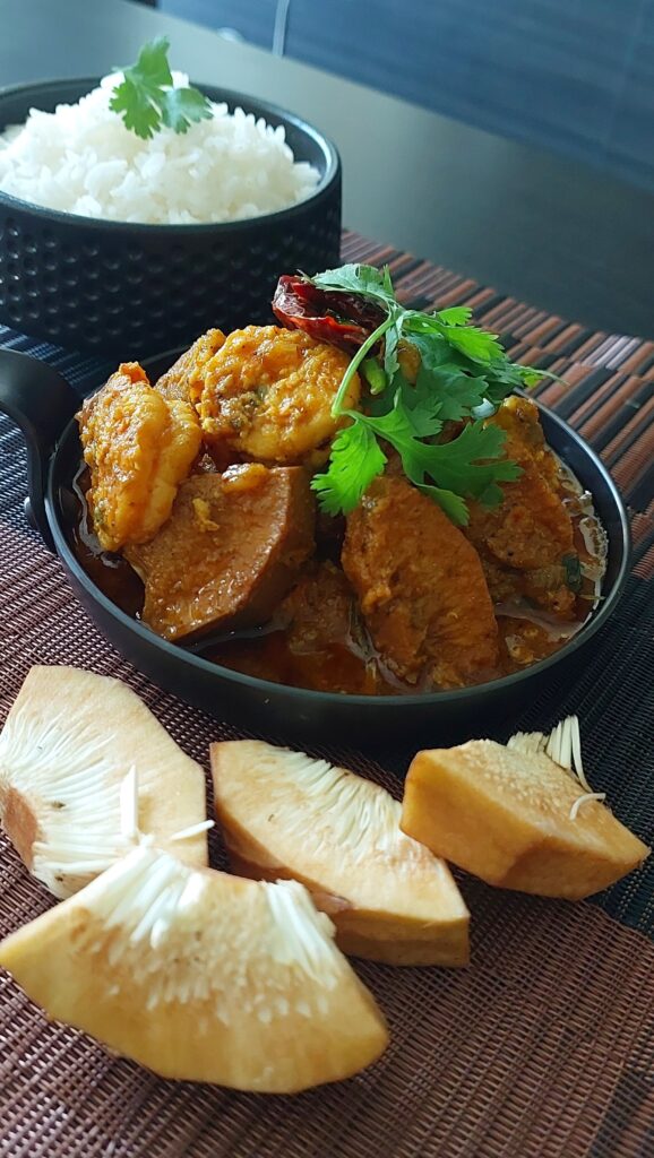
**Question:** Can I get the width of the curry dish seen at <312, 563>? Round it.
**Answer:** approx. 15 cm

**Question:** In this image, is the dried red chili seen at <325, 312> narrower than 3 cm?
**Answer:** yes

**Question:** camera to the curry dish seen at <312, 563> distance pls
Round it.
**Answer:** approx. 46 cm

**Question:** How far does the jackfruit chunk in curry seen at <526, 520> lie from the point of view of this shot? Round it.
**Answer:** approx. 47 cm

**Question:** 10 cm of clearance, enough for the fresh coriander sprig seen at <421, 404>?
**Answer:** yes

**Question:** Which one is more in the foreground, the dried red chili seen at <325, 312> or the raw jackfruit wedge seen at <338, 852>?
**Answer:** the raw jackfruit wedge

